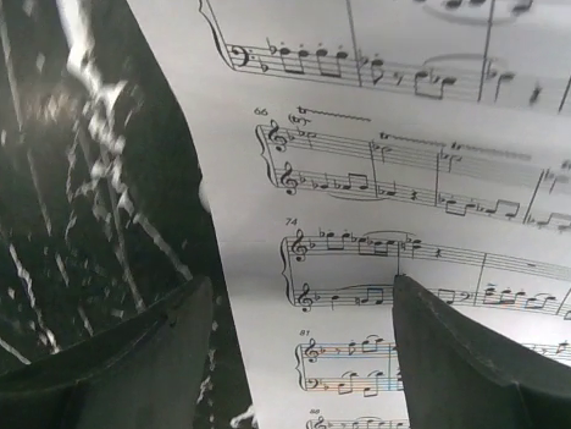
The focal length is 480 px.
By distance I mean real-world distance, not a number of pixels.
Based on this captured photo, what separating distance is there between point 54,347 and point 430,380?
14.2 cm

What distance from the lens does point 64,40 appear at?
12.1 centimetres

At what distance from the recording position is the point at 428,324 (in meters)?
0.105

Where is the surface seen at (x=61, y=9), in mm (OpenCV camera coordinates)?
(-54, -49, 117)

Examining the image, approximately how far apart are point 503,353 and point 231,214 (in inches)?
3.29

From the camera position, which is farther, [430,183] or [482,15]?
[430,183]

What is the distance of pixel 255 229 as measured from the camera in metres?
0.143

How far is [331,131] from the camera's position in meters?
0.125

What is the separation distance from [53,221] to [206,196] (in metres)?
0.051

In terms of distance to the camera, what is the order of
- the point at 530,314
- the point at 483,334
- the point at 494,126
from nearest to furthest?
the point at 483,334
the point at 494,126
the point at 530,314

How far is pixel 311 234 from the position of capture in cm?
14.2

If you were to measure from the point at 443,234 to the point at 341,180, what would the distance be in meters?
0.034

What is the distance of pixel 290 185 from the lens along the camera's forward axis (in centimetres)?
13.4

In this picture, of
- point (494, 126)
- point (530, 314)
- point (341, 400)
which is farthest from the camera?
point (341, 400)

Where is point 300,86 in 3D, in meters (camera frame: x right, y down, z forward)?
(0.004, -0.032, 0.120)

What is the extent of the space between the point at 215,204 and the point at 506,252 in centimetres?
8.7

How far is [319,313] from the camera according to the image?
0.519 ft

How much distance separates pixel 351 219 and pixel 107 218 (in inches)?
2.91

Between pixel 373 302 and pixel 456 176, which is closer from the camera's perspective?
pixel 456 176

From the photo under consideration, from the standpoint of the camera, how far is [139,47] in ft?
0.394

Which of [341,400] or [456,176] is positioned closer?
[456,176]

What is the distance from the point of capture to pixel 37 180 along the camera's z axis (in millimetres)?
143

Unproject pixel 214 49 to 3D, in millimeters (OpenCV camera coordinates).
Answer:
(-17, -40, 117)
